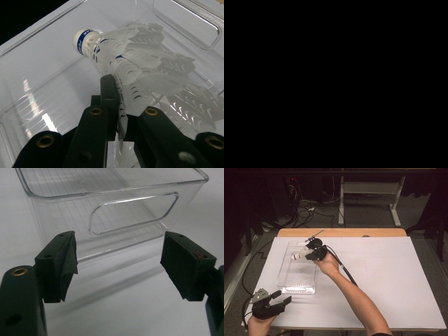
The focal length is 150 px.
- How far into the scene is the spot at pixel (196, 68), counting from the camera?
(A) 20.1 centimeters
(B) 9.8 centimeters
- A
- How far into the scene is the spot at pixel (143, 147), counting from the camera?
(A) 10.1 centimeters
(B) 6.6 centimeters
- B
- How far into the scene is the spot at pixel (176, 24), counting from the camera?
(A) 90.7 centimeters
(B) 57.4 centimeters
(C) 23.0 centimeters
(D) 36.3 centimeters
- C
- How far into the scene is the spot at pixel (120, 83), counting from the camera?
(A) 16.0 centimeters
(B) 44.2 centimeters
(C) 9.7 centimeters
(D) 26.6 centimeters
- C
